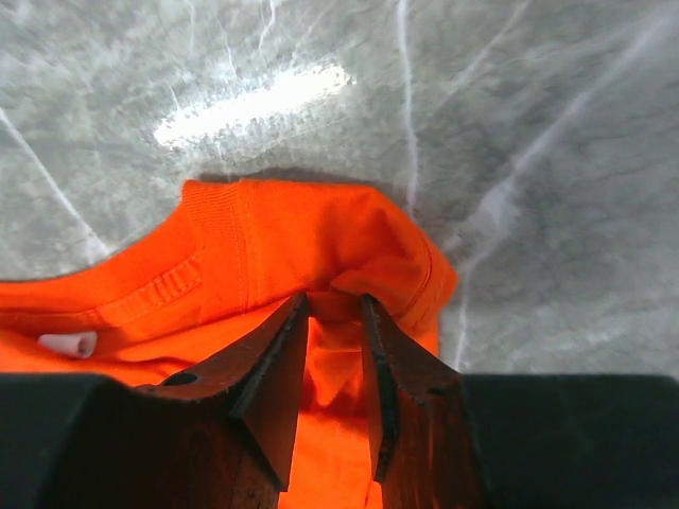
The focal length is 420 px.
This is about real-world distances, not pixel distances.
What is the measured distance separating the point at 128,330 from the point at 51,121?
0.085 meters

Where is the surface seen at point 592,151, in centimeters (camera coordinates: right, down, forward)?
(7.1, -2.9, 12.0)

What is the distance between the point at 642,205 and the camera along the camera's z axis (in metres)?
0.123

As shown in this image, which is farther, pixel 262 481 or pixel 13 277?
pixel 13 277

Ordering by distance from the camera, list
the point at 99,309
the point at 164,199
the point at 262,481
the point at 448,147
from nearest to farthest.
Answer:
the point at 262,481 → the point at 448,147 → the point at 164,199 → the point at 99,309

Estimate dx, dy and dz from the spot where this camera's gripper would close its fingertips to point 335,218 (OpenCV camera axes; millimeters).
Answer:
(1, -29, -12)

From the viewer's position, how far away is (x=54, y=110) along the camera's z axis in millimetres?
146

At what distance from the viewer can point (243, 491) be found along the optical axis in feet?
0.238

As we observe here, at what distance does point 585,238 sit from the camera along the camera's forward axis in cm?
13.1

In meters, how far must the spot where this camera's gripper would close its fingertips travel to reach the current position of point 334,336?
0.012

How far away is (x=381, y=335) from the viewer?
10.2 centimetres

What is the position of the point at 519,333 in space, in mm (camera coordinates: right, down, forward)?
(62, 29, 150)

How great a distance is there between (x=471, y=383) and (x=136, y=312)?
6.48 inches

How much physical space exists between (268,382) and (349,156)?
0.078m

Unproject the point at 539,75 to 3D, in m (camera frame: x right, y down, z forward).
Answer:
(0.053, -0.049, 0.114)

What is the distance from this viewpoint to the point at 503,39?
0.367 feet

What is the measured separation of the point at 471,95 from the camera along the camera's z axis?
0.119 meters

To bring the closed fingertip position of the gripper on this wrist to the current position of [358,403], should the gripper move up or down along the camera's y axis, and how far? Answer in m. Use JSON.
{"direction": "down", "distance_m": 0.040}

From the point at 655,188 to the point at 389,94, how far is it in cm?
8.3

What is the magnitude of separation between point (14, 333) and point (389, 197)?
6.67 inches

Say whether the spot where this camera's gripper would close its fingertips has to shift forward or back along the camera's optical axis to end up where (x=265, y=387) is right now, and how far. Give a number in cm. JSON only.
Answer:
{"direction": "back", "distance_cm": 6.8}

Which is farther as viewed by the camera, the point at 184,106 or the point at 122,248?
the point at 122,248

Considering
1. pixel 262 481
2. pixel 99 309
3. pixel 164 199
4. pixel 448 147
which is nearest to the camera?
pixel 262 481

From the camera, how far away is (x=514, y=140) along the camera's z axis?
0.123 m

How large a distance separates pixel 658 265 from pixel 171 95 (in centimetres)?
16.6

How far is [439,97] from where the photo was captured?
12.1 centimetres
